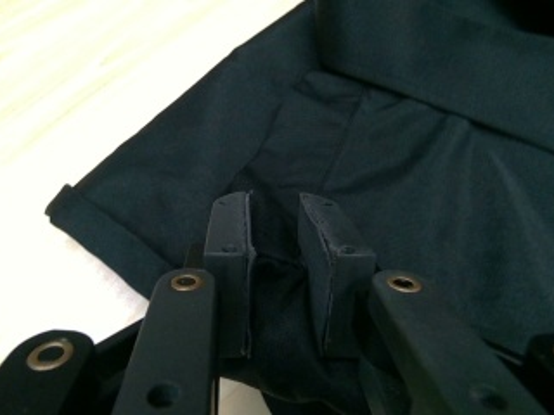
(1) Tell me the distance between the camera and pixel (423, 312).
Solution: I'd estimate 6.5 centimeters.
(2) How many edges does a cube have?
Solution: Twelve edges
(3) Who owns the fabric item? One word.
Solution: Unknown
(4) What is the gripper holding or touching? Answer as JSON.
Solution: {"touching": "dark cloth"}
(5) Please report the distance between the lens and the shirt near (435, 173).
Solution: About 17.6 centimeters.
(6) camera to pixel (239, 18) distance pls
Solution: About 23.0 centimeters.
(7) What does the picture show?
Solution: A dark two-fingered gripper is positioned over a dark piece of fabric, possibly a garment, lying on a pale surface.
